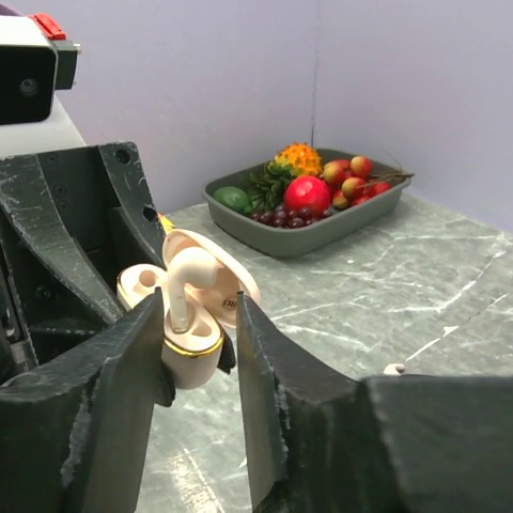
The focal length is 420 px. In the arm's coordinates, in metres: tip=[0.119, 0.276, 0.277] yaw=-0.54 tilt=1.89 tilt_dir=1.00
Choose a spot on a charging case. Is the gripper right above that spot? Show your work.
Charging case: at (191, 353)
Where the gripper would land: (199, 318)
Gap right in the picture ~ -0.002 m
Gap up in the picture ~ -0.012 m
Picture right, in the arm's axes = (cos(yaw), sin(yaw)) = (cos(-0.54), sin(-0.54)) = (0.858, -0.514)
Picture up, in the arm's axes = (-sin(yaw), cos(yaw)) = (0.514, 0.858)
Move = gap right * picture right + gap up * picture up = -0.002 * (0.858, -0.514) + (-0.012) * (0.514, 0.858) = (-0.008, -0.009) m
Target = tip + move = (0.119, 0.276) + (-0.008, -0.009) = (0.111, 0.267) m
Distance to move = sqrt((-0.008)**2 + (-0.009)**2) = 0.012 m
Lined up (within 0.02 m)? 0.012 < 0.02, so yes
